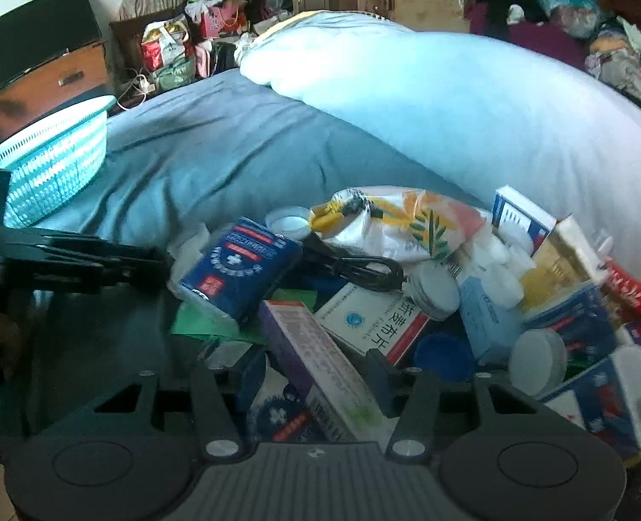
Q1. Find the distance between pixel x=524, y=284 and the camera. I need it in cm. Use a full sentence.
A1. Pixel x=524, y=284 sits 18.9 cm from the camera.

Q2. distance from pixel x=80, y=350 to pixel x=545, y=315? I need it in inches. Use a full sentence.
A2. Pixel x=80, y=350 and pixel x=545, y=315 sit about 13.2 in from each other.

